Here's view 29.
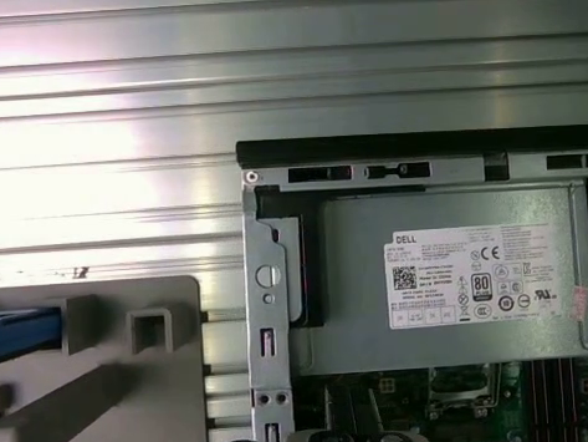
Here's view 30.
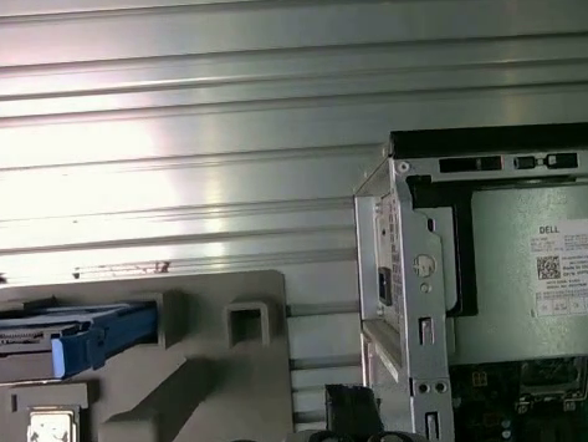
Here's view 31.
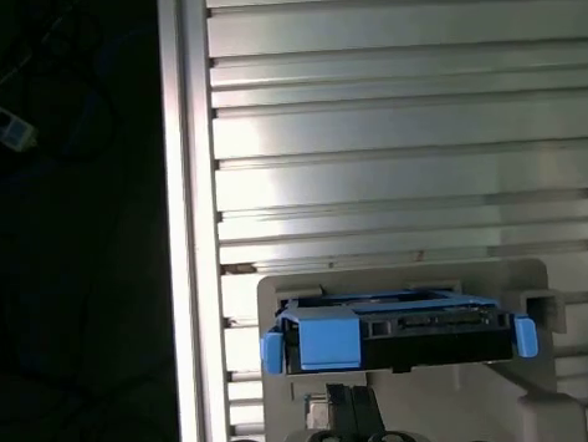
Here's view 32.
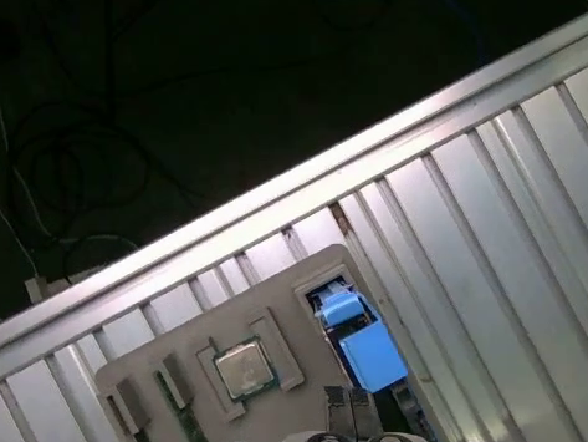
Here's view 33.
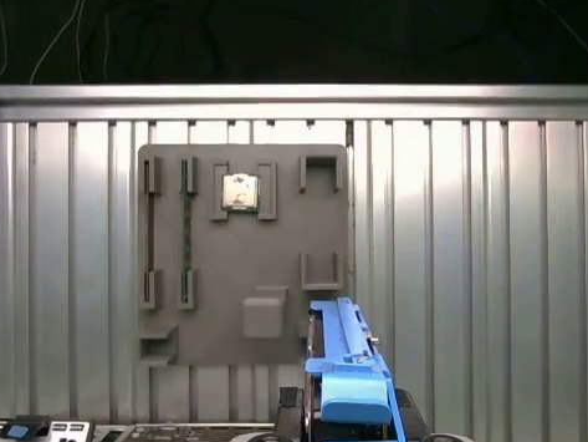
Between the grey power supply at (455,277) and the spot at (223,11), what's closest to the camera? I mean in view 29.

The grey power supply at (455,277) is closer to the camera.

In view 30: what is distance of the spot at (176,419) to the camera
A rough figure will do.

Approximately 280 millimeters.

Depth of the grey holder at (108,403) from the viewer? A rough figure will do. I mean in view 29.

I'd estimate 352 millimeters.

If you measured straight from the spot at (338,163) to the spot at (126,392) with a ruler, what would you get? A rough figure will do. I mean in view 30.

It's about 230 millimeters.

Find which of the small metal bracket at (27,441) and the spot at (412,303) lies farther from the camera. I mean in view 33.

I think the spot at (412,303).

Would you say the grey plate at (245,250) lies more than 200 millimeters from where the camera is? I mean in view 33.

Yes.

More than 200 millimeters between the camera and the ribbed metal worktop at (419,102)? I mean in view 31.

Yes.

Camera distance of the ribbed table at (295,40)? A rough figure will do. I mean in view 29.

Around 383 millimeters.

